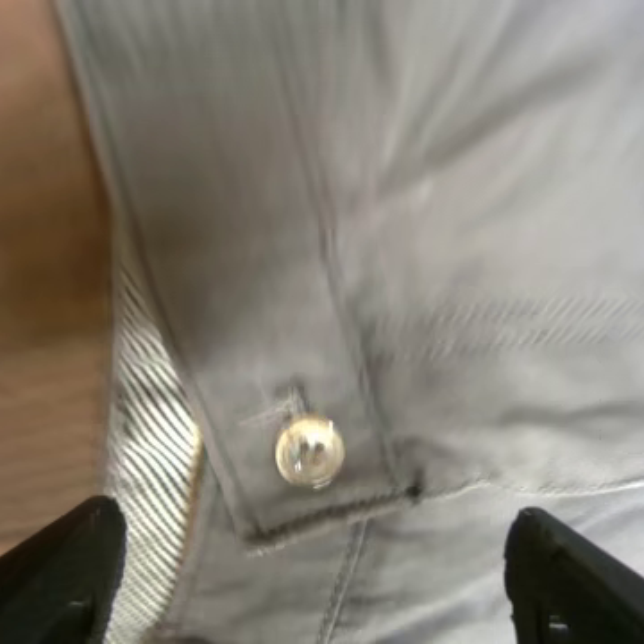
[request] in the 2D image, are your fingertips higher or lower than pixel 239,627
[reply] In the 2D image, the fingertips appear higher than pixel 239,627.
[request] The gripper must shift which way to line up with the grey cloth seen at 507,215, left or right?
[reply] That's right.
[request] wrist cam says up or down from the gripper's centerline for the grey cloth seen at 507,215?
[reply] Head up to aim at the grey cloth seen at 507,215.
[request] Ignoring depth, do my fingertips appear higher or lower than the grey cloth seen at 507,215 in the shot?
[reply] The fingertips are lower in the shot.
